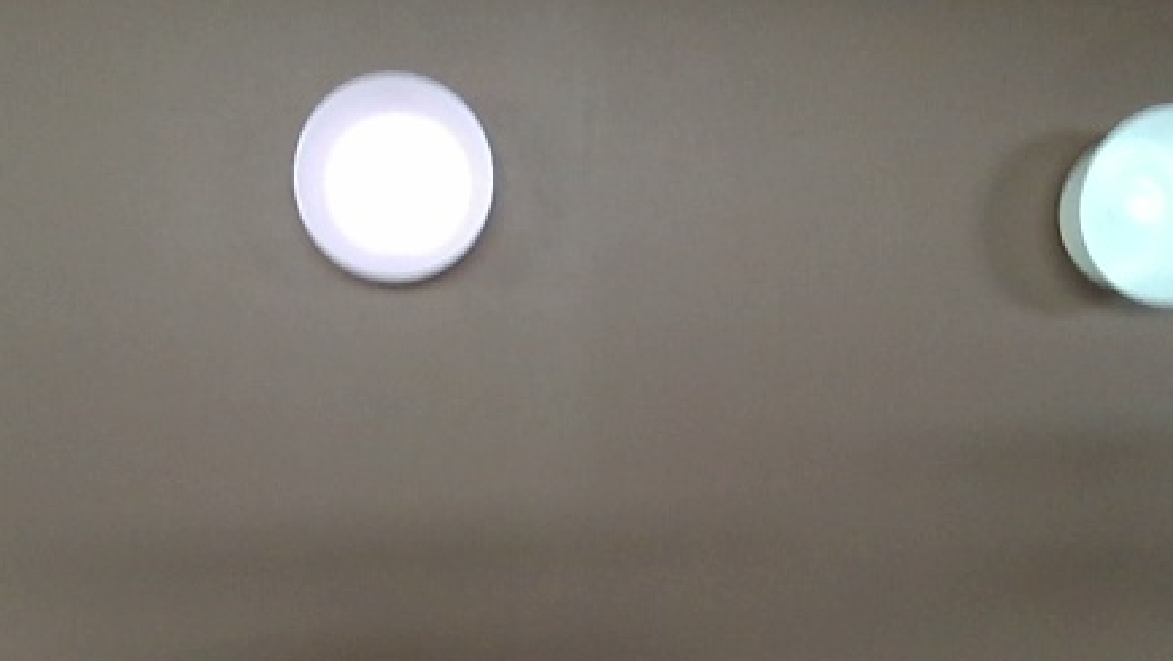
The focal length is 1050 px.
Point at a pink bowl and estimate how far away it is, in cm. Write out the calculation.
Pixel: (397, 176)
Edge pixels: (393, 71), (393, 284)
Size in pixels = 284 − 71 = 213 px
Actual size ≈ 12.2 cm
Depth = focal length × actual size / size in pixels = 1050 × 12.2 / 213 = 60.1 cm
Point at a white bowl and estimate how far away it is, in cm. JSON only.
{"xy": [1166, 203], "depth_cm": 62.9}
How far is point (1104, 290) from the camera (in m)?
0.636
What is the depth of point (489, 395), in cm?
62.5
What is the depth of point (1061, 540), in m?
0.648
